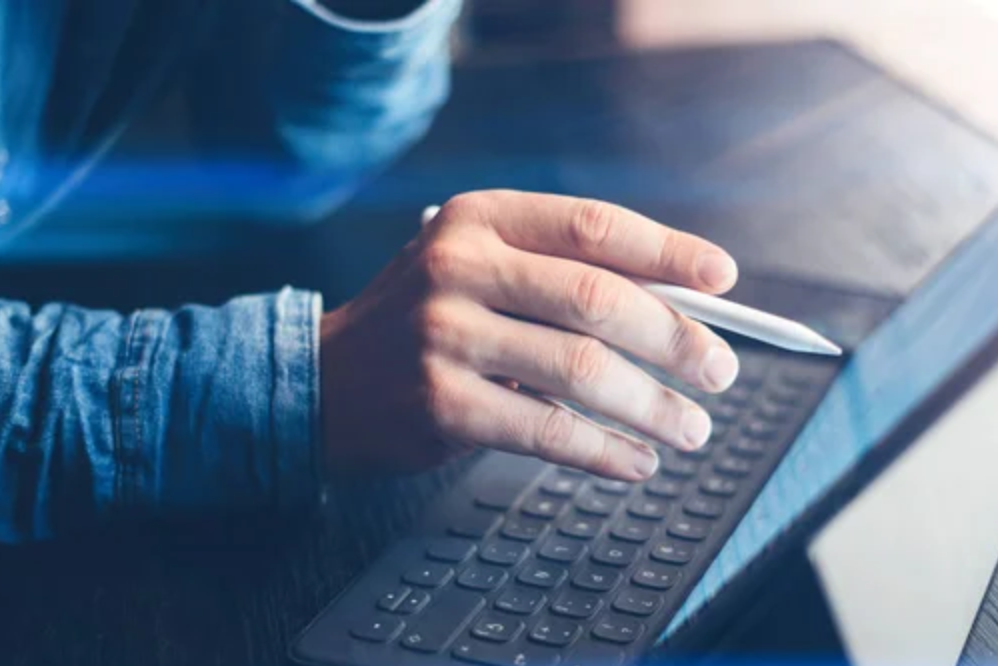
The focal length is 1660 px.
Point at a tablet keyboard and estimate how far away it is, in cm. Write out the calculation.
Position in the image: (567, 551)
Endpoints: (303, 659), (835, 371)
Size in the image = √((835 − 303)² + (659 − 371)²) = 605 px
Physical size ≈ 20.7 cm
Depth = focal length × physical size / size in the image = 1660 × 20.7 / 605 = 56.8 cm
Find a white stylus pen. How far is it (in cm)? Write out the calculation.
Position in the image: (731, 315)
Endpoints: (423, 215), (839, 351)
Size in the image = √((839 − 423)² + (351 − 215)²) = 438 px
Physical size ≈ 15.0 cm
Depth = focal length × physical size / size in the image = 1660 × 15.0 / 438 = 56.8 cm
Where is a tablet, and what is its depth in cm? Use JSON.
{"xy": [935, 351], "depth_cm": 63.3}
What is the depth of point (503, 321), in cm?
59.9
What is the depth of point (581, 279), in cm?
58.5
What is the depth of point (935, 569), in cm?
57.7
